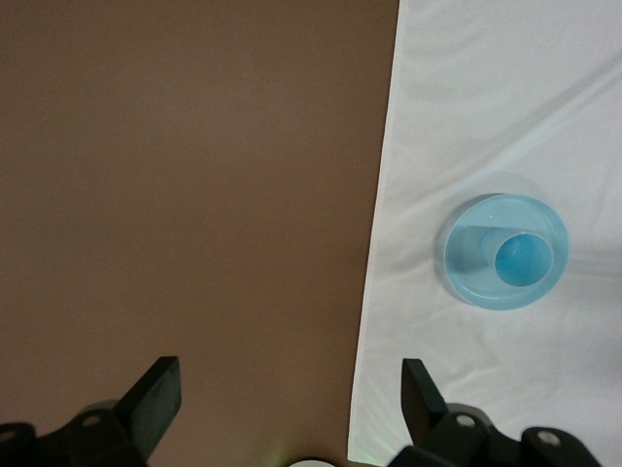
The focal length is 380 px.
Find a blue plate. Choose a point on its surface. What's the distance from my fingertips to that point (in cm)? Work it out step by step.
Where the fingertips would meet: at (290, 380), depth ≈ 16.4 cm
Blue plate: at (476, 281), depth ≈ 59.3 cm
Forward = object depth − fingertip depth = 59.3 − 16.4 = 42.9 cm
Right of the fingertips ≈ 26.7 cm
Down from the fingertips ≈ 0.7 cm
Total distance = √(forward² + right² + down²) = √(42.9² + 26.7² + 0.7²) = 50.5 cm
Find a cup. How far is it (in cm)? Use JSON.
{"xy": [519, 255], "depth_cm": 54.9}
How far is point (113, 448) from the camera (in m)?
0.092
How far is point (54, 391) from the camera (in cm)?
71.1
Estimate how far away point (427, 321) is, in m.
0.621
